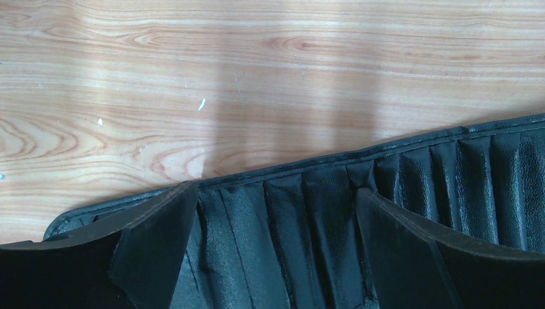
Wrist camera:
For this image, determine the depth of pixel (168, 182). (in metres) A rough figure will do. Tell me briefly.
Pixel (168, 182) lies at roughly 0.17 metres from the camera.
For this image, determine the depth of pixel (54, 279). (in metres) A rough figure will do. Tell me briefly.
Pixel (54, 279) lies at roughly 0.06 metres from the camera.
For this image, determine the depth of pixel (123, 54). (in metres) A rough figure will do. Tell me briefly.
Pixel (123, 54) lies at roughly 0.15 metres from the camera.
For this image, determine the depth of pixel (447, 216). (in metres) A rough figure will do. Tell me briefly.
Pixel (447, 216) lies at roughly 0.14 metres from the camera.
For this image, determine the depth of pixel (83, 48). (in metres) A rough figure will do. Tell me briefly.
Pixel (83, 48) lies at roughly 0.16 metres from the camera.
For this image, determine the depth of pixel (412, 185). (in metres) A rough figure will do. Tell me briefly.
Pixel (412, 185) lies at roughly 0.15 metres from the camera.
